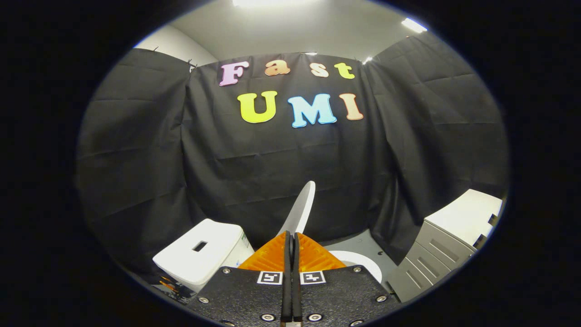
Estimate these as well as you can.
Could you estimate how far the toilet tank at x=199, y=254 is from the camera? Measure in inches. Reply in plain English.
That's 11.0 inches.
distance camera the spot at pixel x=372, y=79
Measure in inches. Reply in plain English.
That's 37.6 inches.
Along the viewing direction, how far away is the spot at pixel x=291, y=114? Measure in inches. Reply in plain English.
I'd say 40.1 inches.
